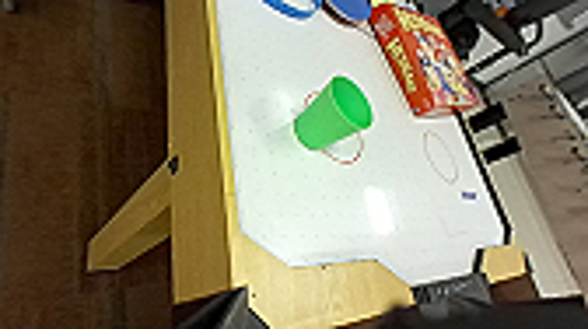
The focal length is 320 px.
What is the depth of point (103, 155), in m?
1.00
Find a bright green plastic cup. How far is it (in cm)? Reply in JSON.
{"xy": [334, 117], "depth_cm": 39.0}
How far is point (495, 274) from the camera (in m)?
0.62
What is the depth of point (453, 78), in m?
0.82
